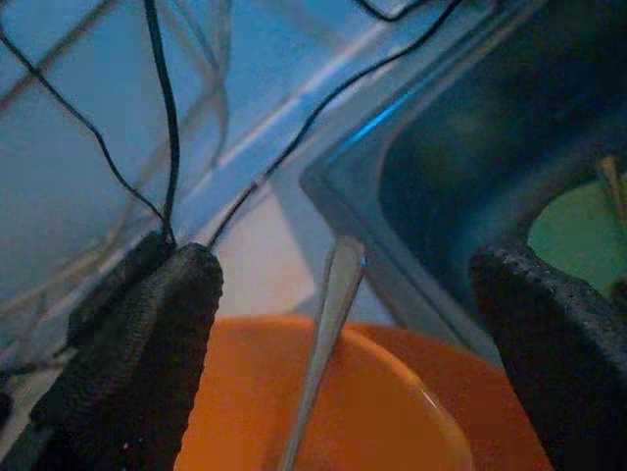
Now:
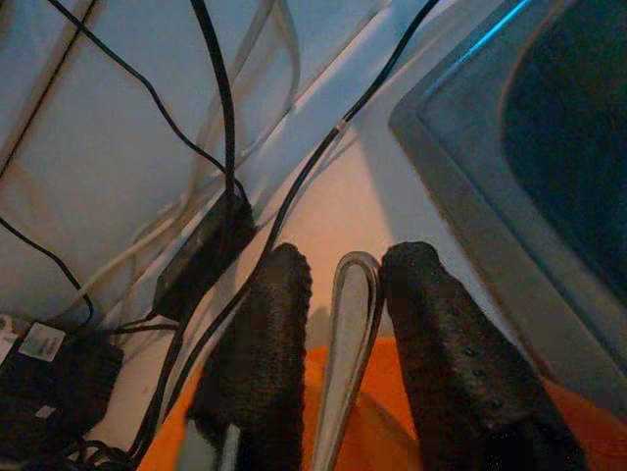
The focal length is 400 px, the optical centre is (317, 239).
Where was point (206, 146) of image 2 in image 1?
[139, 189]
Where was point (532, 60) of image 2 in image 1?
[397, 149]
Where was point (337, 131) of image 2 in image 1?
[255, 186]
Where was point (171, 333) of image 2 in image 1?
hidden
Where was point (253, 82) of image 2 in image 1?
[186, 141]
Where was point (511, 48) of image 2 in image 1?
[384, 140]
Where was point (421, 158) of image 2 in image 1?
[326, 210]
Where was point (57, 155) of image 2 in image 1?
out of view
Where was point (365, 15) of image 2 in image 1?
[281, 101]
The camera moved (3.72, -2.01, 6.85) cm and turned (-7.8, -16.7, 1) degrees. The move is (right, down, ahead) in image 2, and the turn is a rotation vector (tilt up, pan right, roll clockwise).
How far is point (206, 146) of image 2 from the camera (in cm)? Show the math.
Match in image 1: (139, 189)
Lens distortion: small
Without the rotation = (139, 189) rotated by (7.8, 16.7, -1) degrees = (262, 140)
Shift in x = 262 - 206 = 56 px
Pixels from centre = 262 - 317 = -55 px
Depth = (focal length × move right - pixels from centre × move ahead) / shift = (400 × 3.72 - (-55) × 6.85) / 56 = (1488 - (-376.75)) / 56 = 1864.75 / 56 = 33.3 cm
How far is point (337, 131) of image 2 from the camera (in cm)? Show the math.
Match in image 1: (255, 186)
Lens distortion: small
Without the rotation = (255, 186) rotated by (7.8, 16.7, -1) degrees = (371, 129)
Shift in x = 371 - 337 = 34 px
Pixels from centre = 371 - 317 = 54 px
Depth = (focal length × move right - pixels from centre × move ahead) / shift = (400 × 3.72 - 54 × 6.85) / 34 = (1488 - 369.9) / 34 = 1118.1 / 34 = 32.9 cm
